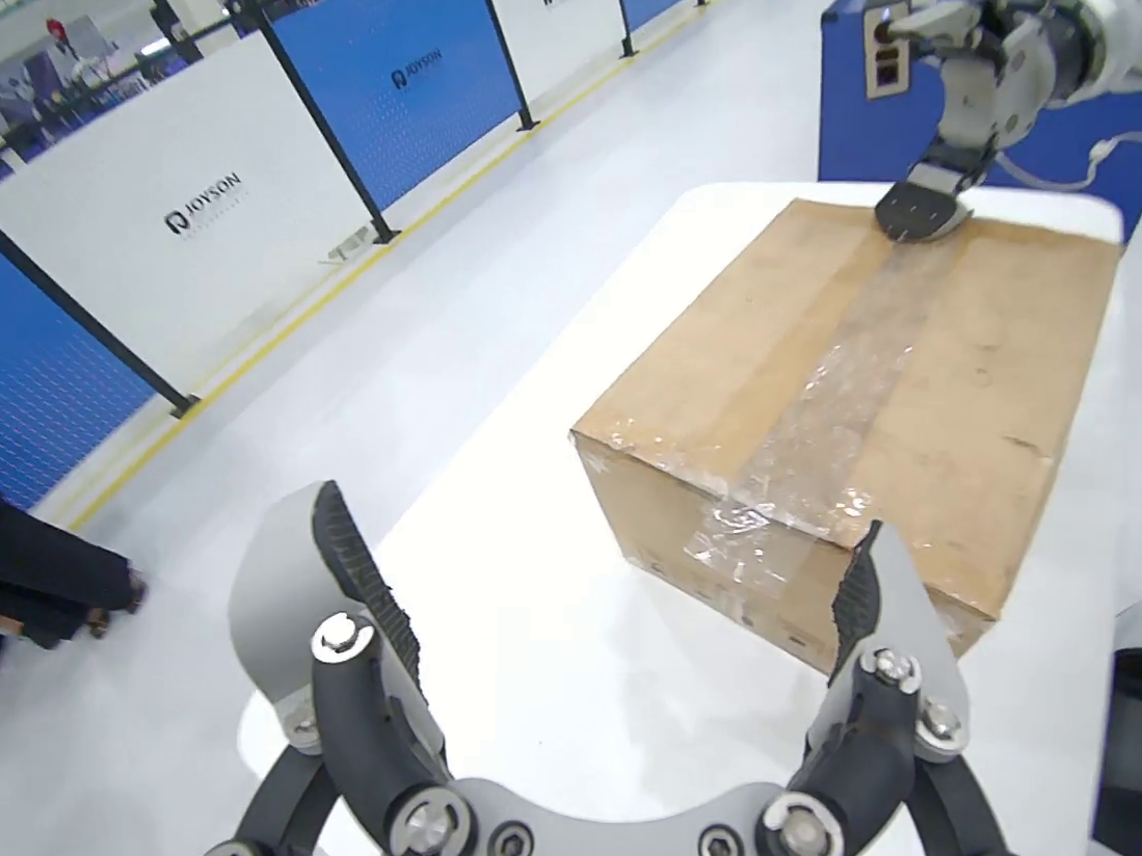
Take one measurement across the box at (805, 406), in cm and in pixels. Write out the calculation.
Physical size ≈ 23.1 cm
Opposite edges: (643, 354), (1050, 484)
Size in pixels = √((1050 − 643)² + (484 − 354)²) = 427 px
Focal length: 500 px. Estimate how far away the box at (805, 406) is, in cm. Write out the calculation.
Depth = focal length × physical size ÷ size in pixels = 500 × 23.1 ÷ 427 = 27.0 cm
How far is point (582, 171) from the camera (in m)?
2.735
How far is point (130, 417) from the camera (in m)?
2.115
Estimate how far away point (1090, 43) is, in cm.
27.2
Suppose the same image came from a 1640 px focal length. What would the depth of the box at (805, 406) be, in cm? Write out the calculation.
Depth = focal length × physical size ÷ size in pixels = 1640 × 23.1 ÷ 427 = 88.7 cm
